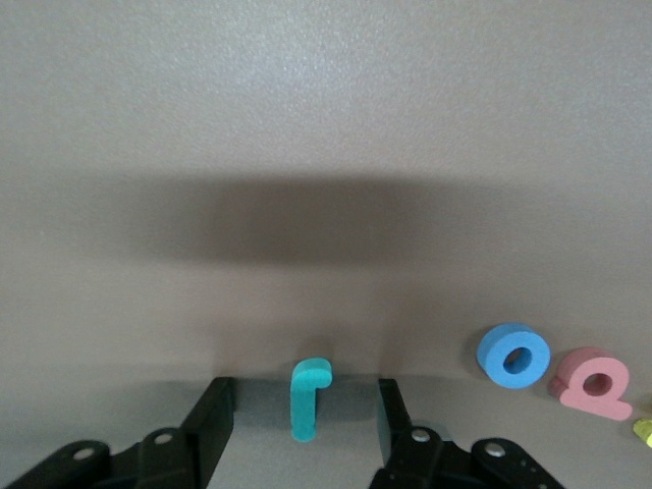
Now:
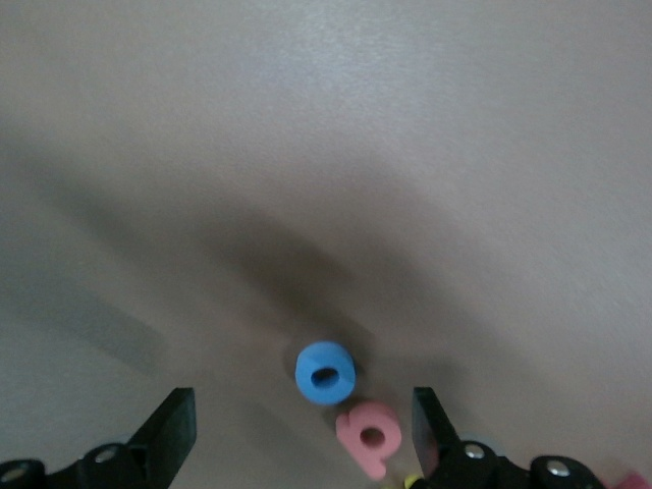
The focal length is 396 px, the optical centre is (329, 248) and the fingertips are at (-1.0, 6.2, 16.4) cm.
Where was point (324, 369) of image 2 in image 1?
[510, 353]
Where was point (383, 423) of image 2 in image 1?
[599, 365]
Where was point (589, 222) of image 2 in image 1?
out of view
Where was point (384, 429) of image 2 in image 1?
[604, 370]
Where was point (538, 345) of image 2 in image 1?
out of view
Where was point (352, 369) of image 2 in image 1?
[538, 336]
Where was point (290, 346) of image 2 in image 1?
[464, 353]
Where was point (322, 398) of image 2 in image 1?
[526, 379]
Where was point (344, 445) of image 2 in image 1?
[573, 406]
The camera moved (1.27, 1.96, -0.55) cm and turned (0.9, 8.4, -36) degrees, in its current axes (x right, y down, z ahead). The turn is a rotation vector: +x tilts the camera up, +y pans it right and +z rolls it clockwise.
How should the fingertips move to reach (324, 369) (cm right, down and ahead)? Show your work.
Match in image 1: (510, 353)
Lens distortion: small
Without the rotation = (510, 353) rotated by (-0.9, -8.4, 36) degrees = (355, 421)
Parallax in y = 421 - 369 = 52 px
Pixels from centre = 421 - 248 = 173 px
Depth = (focal length × move down - pixels from centre × move ahead) / parallax = (396 × 1.96 - 173 × (-0.55)) / 52 = (776.16 - (-95.15)) / 52 = 871.31 / 52 = 16.8 cm
Right of the camera = (x - centre x) × depth / focal length = (324 - 329) × 16.8 / 396 = -0.2 cm
Down from the camera = (y - centre y) × depth / focal length = (369 - 248) × 16.8 / 396 = 5.1 cm
Offset = (right, down, depth) - fingertips = (-0.2, 5.1, 16.8) - (-1.0, 6.2, 16.4) = (0.8, -1.1, 0.4) cm
Would the fingertips close on that exact spot? maybe
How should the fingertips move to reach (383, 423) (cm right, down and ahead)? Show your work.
Match in image 1: (599, 365)
Lens distortion: small
Without the rotation = (599, 365) rotated by (-0.9, -8.4, 36) degrees = (415, 475)
Parallax in y = 475 - 423 = 52 px
Pixels from centre = 475 - 248 = 227 px
Depth = (focal length × move down - pixels from centre × move ahead) / parallax = (396 × 1.96 - 227 × (-0.55)) / 52 = (776.16 - (-124.85)) / 52 = 901.01 / 52 = 17.3 cm
Right of the camera = (x - centre x) × depth / focal length = (383 - 329) × 17.3 / 396 = 2.4 cm
Down from the camera = (y - centre y) × depth / focal length = (423 - 248) × 17.3 / 396 = 7.6 cm
Offset = (right, down, depth) - fingertips = (2.4, 7.6, 17.3) - (-1.0, 6.2, 16.4) = (3.4, 1.4, 0.9) cm
Would the fingertips close on that exact spot? maybe
